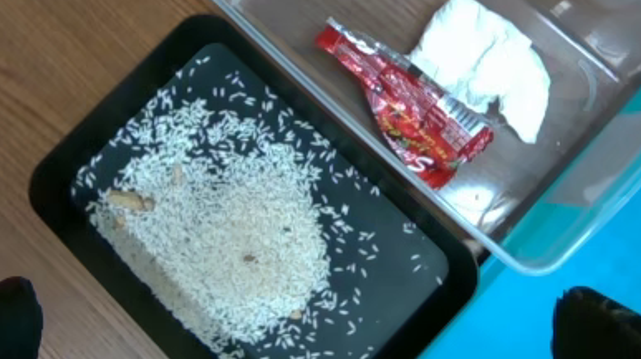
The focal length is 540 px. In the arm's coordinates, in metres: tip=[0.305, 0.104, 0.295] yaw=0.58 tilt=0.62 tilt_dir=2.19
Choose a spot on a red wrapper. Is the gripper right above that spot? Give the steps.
Red wrapper: pixel (436, 133)
Going straight down, the gripper lands at: (310, 235)
Gap right in the picture ≈ 0.084 m
Gap up in the picture ≈ 0.070 m
Picture right, in the arm's axes = (cos(yaw), sin(yaw)) = (cos(0.58), sin(0.58)) = (0.836, 0.548)
Picture up, in the arm's axes = (-sin(yaw), cos(yaw)) = (-0.548, 0.836)
Move = gap right × picture right + gap up × picture up = 0.084 × (0.836, 0.548) + 0.070 × (-0.548, 0.836) = (0.032, 0.105) m
New position = tip + move = (0.305, 0.104) + (0.032, 0.105) = (0.337, 0.209) m
Length of the move = √(0.032² + 0.105²) = 0.110 m
Lined up (within 0.02 m)? 0.110 ≥ 0.02, so no
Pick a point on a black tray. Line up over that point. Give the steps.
Black tray: pixel (414, 321)
Going straight down, the gripper lands at: (310, 235)
Gap right in the picture ≈ 0.074 m
Gap up in the picture ≈ -0.059 m
Picture right, in the arm's axes = (cos(yaw), sin(yaw)) = (cos(0.58), sin(0.58)) = (0.836, 0.548)
Picture up, in the arm's axes = (-sin(yaw), cos(yaw)) = (-0.548, 0.836)
Move = gap right × picture right + gap up × picture up = 0.074 × (0.836, 0.548) + (-0.059) × (-0.548, 0.836) = (0.094, -0.009) m
New position = tip + move = (0.305, 0.104) + (0.094, -0.009) = (0.399, 0.095) m
Length of the move = √(0.094² + (-0.009)²) = 0.094 m
Lined up before the move (within 0.02 m)? 0.094 ≥ 0.02, so no
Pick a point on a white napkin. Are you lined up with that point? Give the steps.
White napkin: pixel (472, 53)
Going straight down, the gripper lands at: (310, 235)
Gap right in the picture ≈ 0.112 m
Gap up in the picture ≈ 0.127 m
Picture right, in the arm's axes = (cos(yaw), sin(yaw)) = (cos(0.58), sin(0.58)) = (0.836, 0.548)
Picture up, in the arm's axes = (-sin(yaw), cos(yaw)) = (-0.548, 0.836)
Move = gap right × picture right + gap up × picture up = 0.112 × (0.836, 0.548) + 0.127 × (-0.548, 0.836) = (0.024, 0.168) m
New position = tip + move = (0.305, 0.104) + (0.024, 0.168) = (0.329, 0.272) m
Length of the move = √(0.024² + 0.168²) = 0.170 m
Lined up (within 0.02 m)? 0.170 ≥ 0.02, so no
